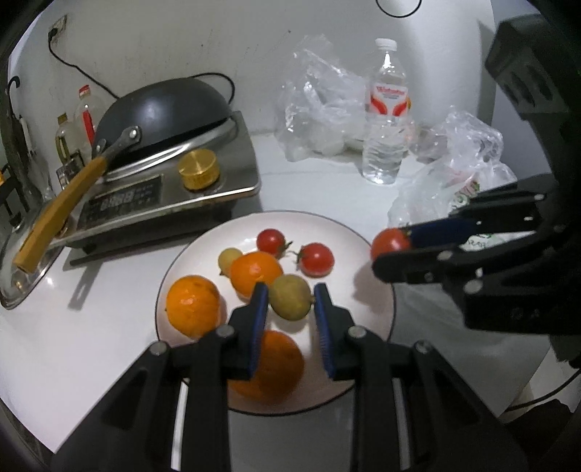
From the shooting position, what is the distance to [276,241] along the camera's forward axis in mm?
193

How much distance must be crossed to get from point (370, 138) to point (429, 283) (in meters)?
0.257

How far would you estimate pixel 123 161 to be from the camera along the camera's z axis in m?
0.231

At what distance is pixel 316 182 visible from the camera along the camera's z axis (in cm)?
33.0

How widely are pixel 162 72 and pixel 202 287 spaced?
23.50 inches

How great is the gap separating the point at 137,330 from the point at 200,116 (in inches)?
12.18

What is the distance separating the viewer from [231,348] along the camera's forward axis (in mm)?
73

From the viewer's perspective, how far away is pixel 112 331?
148 millimetres

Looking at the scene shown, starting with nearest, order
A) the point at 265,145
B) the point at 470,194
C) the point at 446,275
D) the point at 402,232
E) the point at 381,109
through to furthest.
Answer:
the point at 446,275
the point at 402,232
the point at 381,109
the point at 470,194
the point at 265,145

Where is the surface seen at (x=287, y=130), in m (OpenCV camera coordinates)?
(-0.003, -0.179, 0.352)

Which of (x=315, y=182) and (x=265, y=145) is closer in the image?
(x=315, y=182)

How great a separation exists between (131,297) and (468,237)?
11.33 inches

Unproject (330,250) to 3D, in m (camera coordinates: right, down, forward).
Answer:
(0.034, 0.013, 0.182)

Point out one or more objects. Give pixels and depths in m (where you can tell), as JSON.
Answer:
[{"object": "tabletop", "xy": [109, 349]}, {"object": "white plate", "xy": [378, 287]}, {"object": "yellow-green fruit", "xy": [291, 297], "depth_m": 0.110}]

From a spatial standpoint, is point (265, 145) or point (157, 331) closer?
point (157, 331)

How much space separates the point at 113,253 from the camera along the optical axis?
0.232 metres

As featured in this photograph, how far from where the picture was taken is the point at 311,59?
275mm

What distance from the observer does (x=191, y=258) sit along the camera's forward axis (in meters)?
0.181
